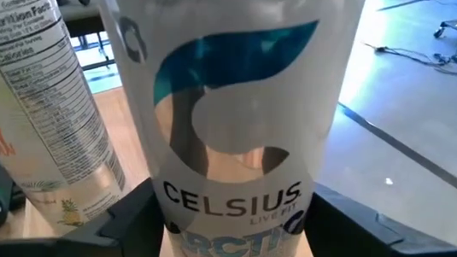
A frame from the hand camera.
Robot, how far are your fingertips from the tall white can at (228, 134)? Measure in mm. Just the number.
55

